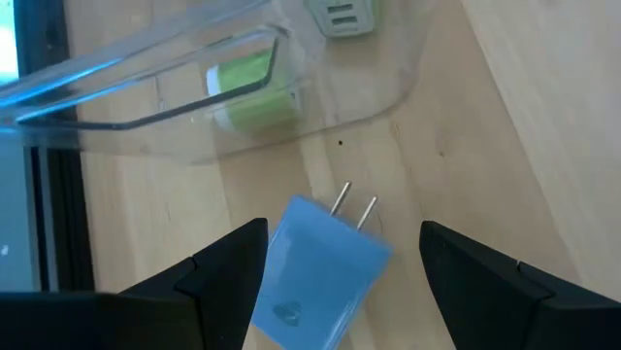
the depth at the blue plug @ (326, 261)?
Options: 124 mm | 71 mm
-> 124 mm
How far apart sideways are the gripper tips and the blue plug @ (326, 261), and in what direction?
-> 5 mm left
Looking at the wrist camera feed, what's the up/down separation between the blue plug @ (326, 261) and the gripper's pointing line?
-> 18 mm down
